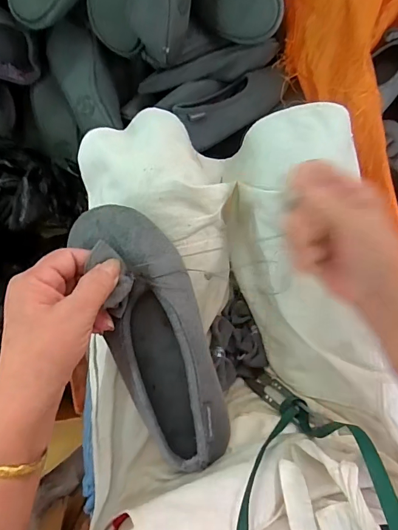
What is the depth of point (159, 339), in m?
0.30
